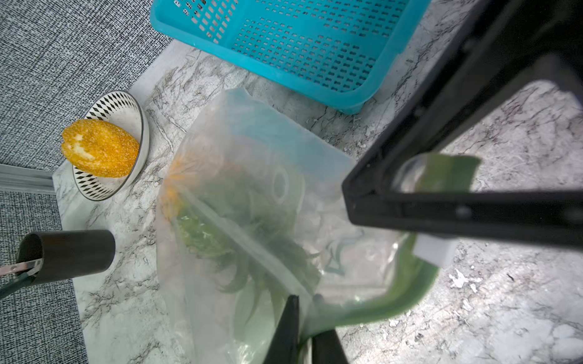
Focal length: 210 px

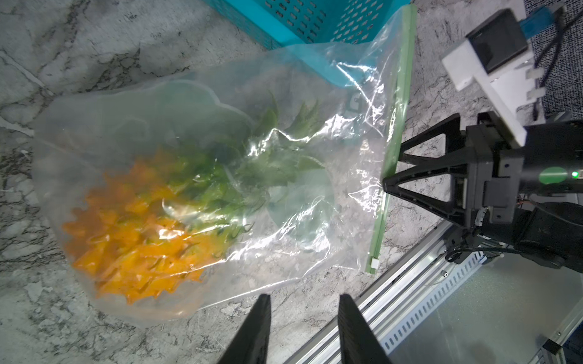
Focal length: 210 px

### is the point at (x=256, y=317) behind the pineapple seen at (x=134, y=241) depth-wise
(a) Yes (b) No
(b)

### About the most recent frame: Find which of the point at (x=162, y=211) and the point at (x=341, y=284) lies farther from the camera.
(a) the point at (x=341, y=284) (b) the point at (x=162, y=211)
(a)

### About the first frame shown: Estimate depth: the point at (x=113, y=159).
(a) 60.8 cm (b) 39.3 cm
(b)

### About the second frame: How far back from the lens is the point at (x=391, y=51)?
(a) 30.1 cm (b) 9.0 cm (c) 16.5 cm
(c)

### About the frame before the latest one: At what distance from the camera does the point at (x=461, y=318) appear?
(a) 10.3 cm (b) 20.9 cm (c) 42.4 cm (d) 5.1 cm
(b)

